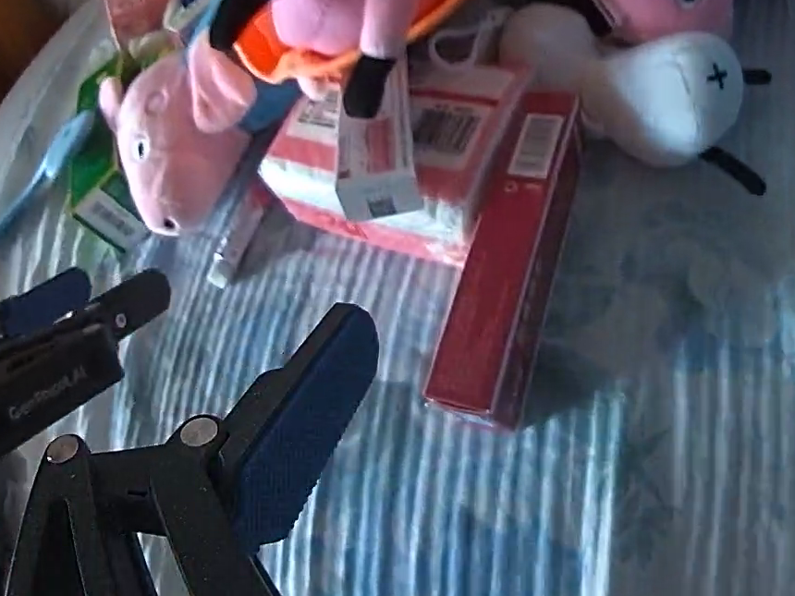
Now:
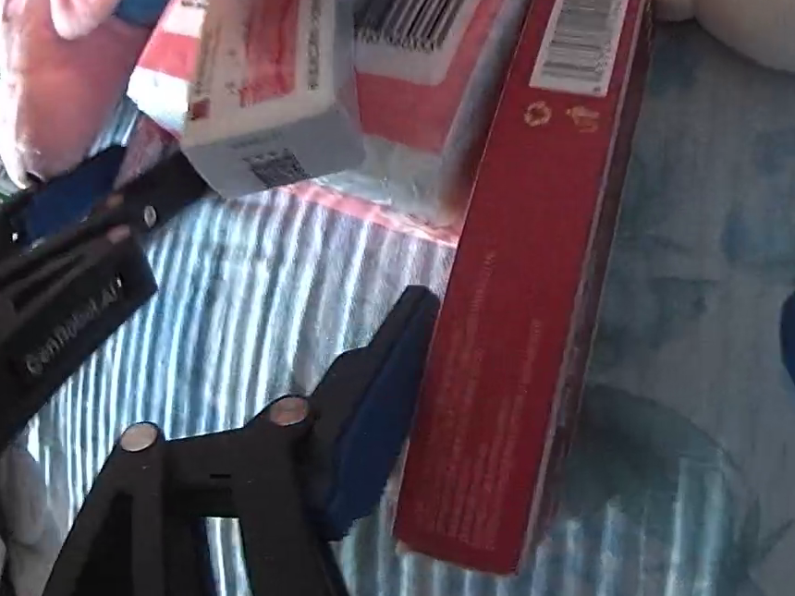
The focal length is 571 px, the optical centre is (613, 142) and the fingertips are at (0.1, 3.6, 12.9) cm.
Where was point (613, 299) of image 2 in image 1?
[558, 298]
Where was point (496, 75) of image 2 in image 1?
[492, 167]
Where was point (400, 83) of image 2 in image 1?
[441, 170]
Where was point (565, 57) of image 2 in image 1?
[526, 159]
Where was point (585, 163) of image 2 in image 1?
[534, 210]
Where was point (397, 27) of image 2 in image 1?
[439, 142]
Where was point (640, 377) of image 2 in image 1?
[572, 341]
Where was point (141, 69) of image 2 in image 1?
[270, 157]
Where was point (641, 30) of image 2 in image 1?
[568, 145]
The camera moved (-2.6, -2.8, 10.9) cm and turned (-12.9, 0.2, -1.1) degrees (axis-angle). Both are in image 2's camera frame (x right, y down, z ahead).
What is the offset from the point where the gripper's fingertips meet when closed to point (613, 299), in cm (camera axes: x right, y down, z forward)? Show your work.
In image 1: (558, 298)
Lens distortion: small
Without the rotation = (558, 298) rotated by (12.9, -0.2, 1.1) degrees = (556, 165)
Parallax in y = 165 − 299 = -134 px
Pixels from centre = 165 − 142 = 23 px
Depth = (focal length × move down − pixels from centre × move ahead) ÷ parallax = (571 × (-2.8) − 23 × 10.9) ÷ (-134) = (-1598.8 − 250.7) ÷ (-134) = -1849.5 ÷ (-134) = 13.8 cm
Right of the camera = (x − centre x) × depth ÷ focal length = (613 − 613) × 13.8 ÷ 571 = 0.0 cm
Down from the camera = (y − centre y) × depth ÷ focal length = (299 − 142) × 13.8 ÷ 571 = 3.8 cm
Offset = (right, down, depth) − fingertips = (0.0, 3.8, 13.8) − (0.1, 3.6, 12.9) = (-0.1, 0.2, 0.9) cm
Between the fingers? maybe
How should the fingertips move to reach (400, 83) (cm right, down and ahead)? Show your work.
In image 1: (441, 170)
Lens distortion: too large to triangulate
Depth ≈ 11.1 cm
Right of the camera ≈ -4.4 cm
Down from the camera ≈ -1.2 cm
Offset = (right, down, depth) − fingertips = (-4.4, -1.2, 11.1) − (0.1, 3.6, 12.9) = (-4.5, -4.8, -1.8) cm
Between the fingers? no
